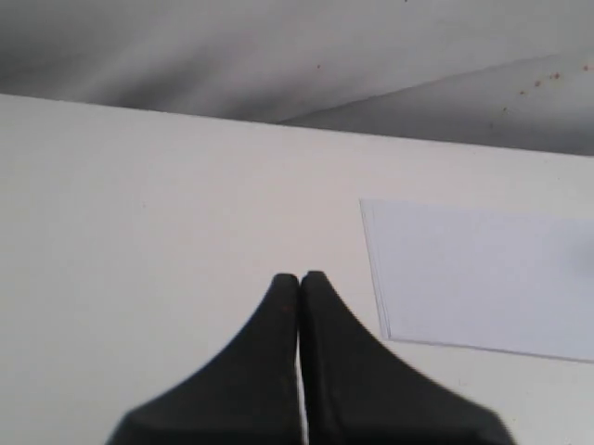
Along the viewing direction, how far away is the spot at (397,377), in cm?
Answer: The spot at (397,377) lies at roughly 6.9 cm from the camera.
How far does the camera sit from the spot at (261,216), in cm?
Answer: The estimated depth of the spot at (261,216) from the camera is 49.1 cm.
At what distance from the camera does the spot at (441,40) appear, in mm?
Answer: From the viewpoint of this photo, the spot at (441,40) is 730 mm away.
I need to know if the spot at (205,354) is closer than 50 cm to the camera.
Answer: Yes
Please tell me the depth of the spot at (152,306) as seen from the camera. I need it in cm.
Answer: The spot at (152,306) appears at a camera distance of 37.1 cm.
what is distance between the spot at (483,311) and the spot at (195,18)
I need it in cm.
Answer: The spot at (483,311) and the spot at (195,18) sit about 58.3 cm from each other.
